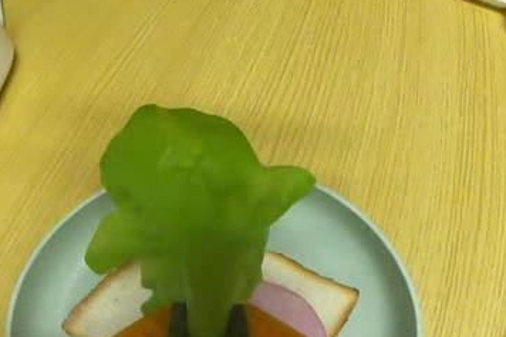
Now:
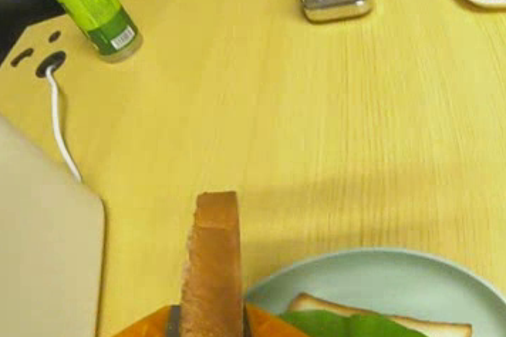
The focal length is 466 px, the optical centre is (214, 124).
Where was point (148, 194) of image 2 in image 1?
[58, 61]
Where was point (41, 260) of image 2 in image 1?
out of view
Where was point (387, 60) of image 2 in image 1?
[353, 7]
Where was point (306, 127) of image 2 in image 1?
[246, 40]
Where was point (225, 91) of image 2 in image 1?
out of view
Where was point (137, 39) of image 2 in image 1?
out of view
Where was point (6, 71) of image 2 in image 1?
out of view
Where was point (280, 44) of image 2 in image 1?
out of view
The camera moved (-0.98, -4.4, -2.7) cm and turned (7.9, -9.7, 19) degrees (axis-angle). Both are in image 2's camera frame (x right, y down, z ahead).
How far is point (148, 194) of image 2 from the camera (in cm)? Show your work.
In image 1: (58, 61)
Lens distortion: too large to triangulate
Estimated depth ≈ 39.6 cm
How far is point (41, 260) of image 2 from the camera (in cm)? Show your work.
In image 1: out of view, so can't triangulate
Estimated depth ≈ 27.7 cm
